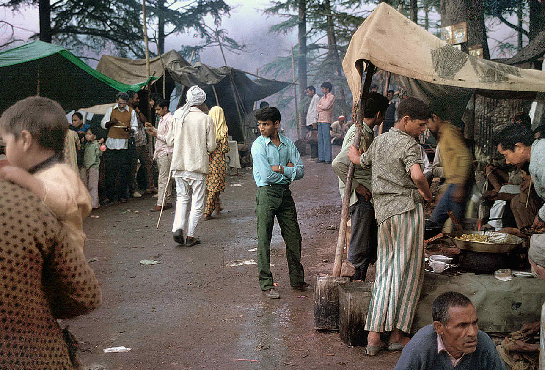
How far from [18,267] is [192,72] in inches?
596

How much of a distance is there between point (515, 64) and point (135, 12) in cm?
1044

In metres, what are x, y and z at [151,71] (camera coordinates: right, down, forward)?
(-3.52, -3.30, 15.39)

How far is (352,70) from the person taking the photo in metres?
4.96

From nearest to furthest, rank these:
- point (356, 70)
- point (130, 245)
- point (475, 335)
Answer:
point (475, 335)
point (356, 70)
point (130, 245)

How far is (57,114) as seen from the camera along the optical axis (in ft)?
6.01

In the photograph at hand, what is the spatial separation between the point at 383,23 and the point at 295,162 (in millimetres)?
1704

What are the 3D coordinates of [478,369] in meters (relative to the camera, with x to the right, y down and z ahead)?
(1.08, 0.97, 2.79)

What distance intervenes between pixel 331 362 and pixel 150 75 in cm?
1264

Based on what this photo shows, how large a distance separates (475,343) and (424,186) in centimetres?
170

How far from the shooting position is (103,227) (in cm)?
933

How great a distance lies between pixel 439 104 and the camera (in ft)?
22.5

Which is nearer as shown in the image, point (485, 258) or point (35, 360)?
point (35, 360)

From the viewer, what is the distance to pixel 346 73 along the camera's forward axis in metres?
5.10

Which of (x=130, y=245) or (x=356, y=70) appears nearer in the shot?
(x=356, y=70)

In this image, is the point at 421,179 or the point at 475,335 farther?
the point at 421,179

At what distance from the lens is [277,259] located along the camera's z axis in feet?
23.5

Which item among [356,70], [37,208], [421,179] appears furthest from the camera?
[356,70]

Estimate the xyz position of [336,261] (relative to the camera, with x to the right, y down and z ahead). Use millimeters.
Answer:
(595, 720, 4966)

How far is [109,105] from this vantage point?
1668cm

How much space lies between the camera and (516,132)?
15.3ft

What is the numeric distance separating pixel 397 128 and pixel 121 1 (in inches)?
490

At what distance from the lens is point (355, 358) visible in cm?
423
